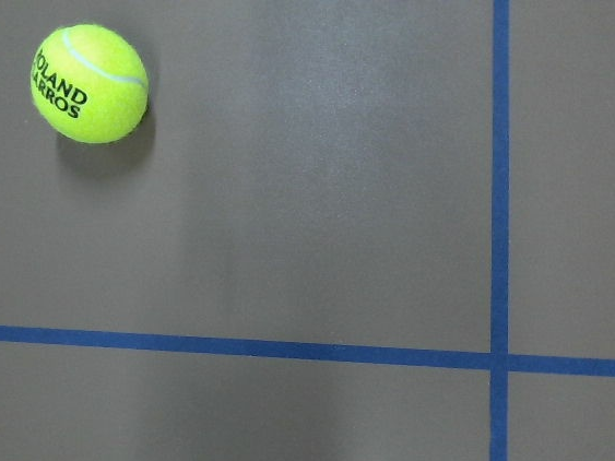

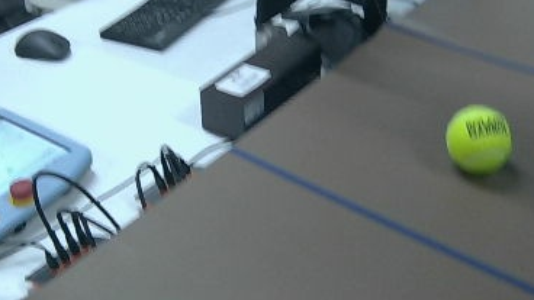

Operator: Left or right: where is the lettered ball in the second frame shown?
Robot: right
